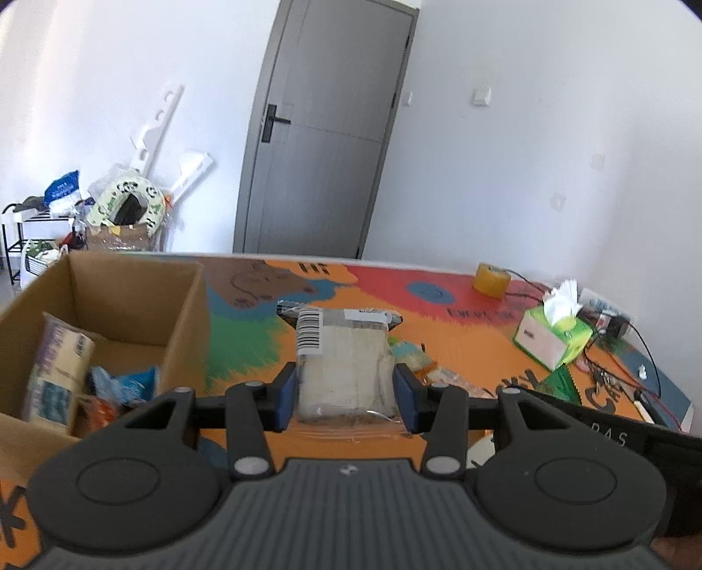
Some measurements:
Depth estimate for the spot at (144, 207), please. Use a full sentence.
Along the camera's viewing axis, the spot at (144, 207) is 1.41 m out.

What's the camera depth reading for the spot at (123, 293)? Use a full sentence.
Along the camera's viewing axis, the spot at (123, 293) is 0.26 m out.

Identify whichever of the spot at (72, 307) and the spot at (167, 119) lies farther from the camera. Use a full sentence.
In terms of distance to the camera, between the spot at (72, 307) and the spot at (167, 119) the larger belongs to the spot at (167, 119).

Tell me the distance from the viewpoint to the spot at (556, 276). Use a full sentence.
The distance from the camera to the spot at (556, 276) is 0.89 m.

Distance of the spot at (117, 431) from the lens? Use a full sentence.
The spot at (117, 431) sits 0.06 m from the camera.

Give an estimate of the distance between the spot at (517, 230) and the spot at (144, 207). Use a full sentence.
From the spot at (517, 230) to the spot at (144, 207) it is 1.71 m.

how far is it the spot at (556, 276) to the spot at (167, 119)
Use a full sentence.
The 3D distance between the spot at (556, 276) and the spot at (167, 119) comes to 1.95 m.

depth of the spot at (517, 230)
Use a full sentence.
In this image, the depth of the spot at (517, 230) is roughly 1.04 m.

